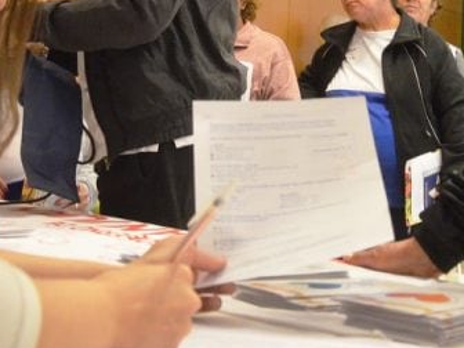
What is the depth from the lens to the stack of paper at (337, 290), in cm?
91.3
